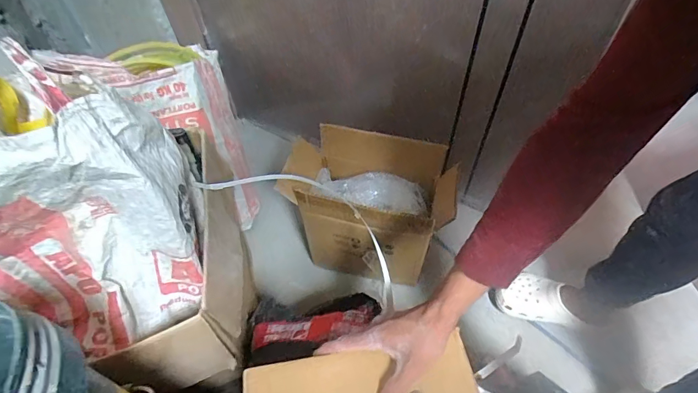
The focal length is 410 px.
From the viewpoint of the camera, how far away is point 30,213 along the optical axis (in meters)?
0.411

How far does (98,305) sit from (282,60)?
0.909m

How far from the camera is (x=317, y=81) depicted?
134.5 centimetres

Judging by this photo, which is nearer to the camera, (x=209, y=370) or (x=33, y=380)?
(x=33, y=380)

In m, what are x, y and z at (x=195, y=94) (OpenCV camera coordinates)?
(-0.331, -0.219, 0.891)

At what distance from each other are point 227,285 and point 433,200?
474 mm

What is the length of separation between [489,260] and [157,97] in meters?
0.746

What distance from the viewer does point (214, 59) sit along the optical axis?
1.014m

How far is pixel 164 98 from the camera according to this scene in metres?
0.863

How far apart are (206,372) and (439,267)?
2.132 feet

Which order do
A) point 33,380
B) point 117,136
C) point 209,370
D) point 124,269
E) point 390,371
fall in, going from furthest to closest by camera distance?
point 209,370 → point 124,269 → point 390,371 → point 117,136 → point 33,380

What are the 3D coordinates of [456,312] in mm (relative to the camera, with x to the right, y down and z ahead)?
(118, 128, 440)

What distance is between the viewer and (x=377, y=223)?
2.392ft

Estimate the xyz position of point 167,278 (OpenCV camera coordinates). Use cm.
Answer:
(-24.5, 11.1, 55.5)

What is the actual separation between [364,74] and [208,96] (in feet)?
1.899

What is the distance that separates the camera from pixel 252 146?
1.257 m

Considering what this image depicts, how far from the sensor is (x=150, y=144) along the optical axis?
470mm

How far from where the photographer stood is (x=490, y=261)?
423 mm

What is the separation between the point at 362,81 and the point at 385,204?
0.668 metres

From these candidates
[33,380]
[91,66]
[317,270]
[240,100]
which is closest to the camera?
[33,380]

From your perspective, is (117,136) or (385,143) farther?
(385,143)

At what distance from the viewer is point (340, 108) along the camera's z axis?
144.5 cm
